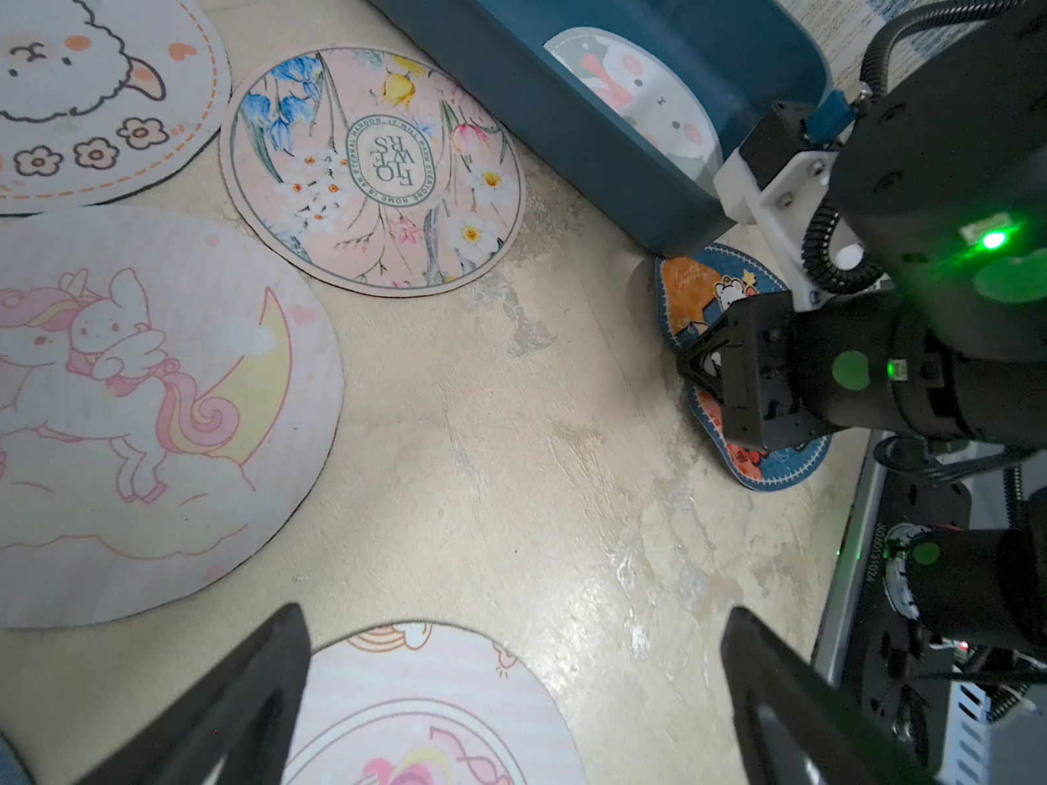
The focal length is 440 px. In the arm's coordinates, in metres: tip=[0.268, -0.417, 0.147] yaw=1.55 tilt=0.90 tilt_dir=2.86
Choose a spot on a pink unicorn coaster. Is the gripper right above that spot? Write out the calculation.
Pink unicorn coaster: pixel (421, 714)
Where the gripper would land: (445, 599)
Error right in the image ≈ -0.007 m
Error up in the image ≈ -0.042 m
Image right, in the arm's axes = (cos(yaw), sin(yaw)) = (cos(1.55), sin(1.55)) = (0.021, 1.000)
Image up, in the arm's axes = (-sin(yaw), cos(yaw)) = (-1.000, 0.021)
Move = error right * image right + error up * image up = -0.007 * (0.021, 1.000) + (-0.042) * (-1.000, 0.021) = (0.042, -0.008) m
Goal = tip + move = (0.268, -0.417) + (0.042, -0.008) = (0.310, -0.425) m
Distance to move = sqrt(0.042^2 + (-0.008)^2) = 0.043 m
Lined up (within 0.02 m)? 0.043 >= 0.02, so no
